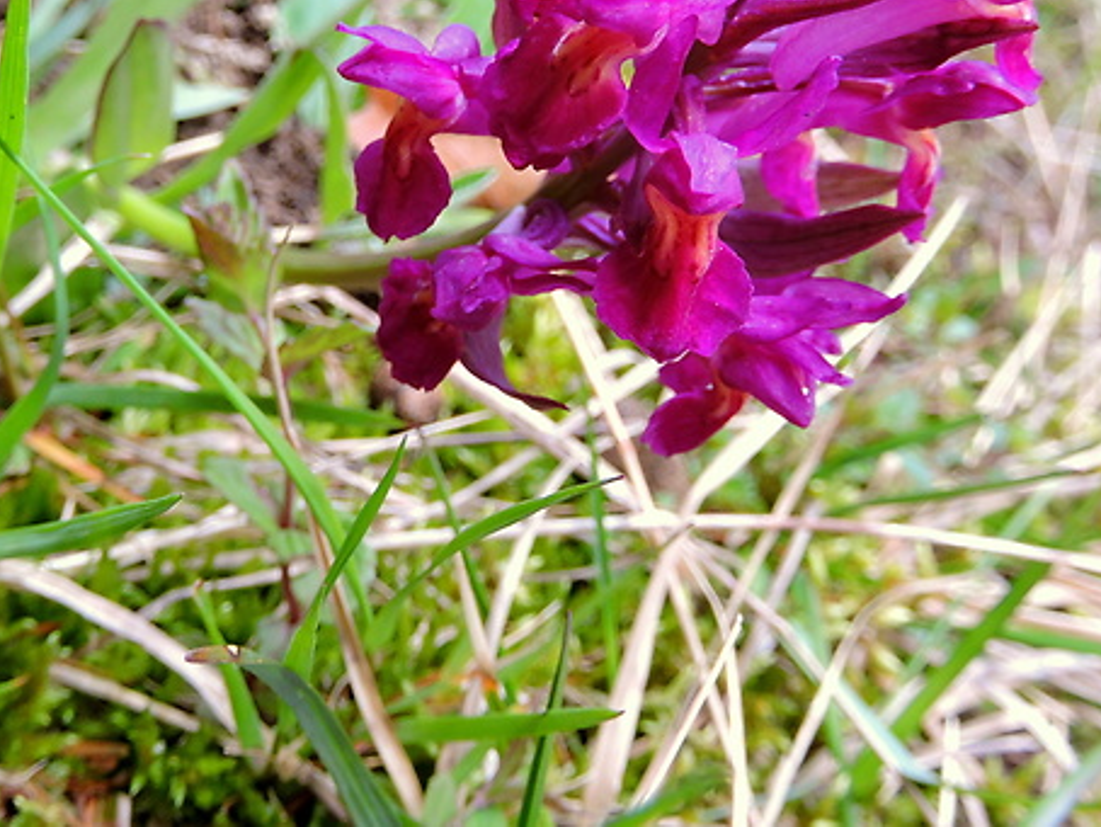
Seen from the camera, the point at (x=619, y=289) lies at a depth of 0.141 m.
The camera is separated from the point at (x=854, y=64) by 0.145 m.
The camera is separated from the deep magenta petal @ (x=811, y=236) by 0.150 m.
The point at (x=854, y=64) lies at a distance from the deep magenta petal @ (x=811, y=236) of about 0.015 m.
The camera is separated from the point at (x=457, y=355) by 0.153 m.
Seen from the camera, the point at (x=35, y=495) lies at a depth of 0.177 m.
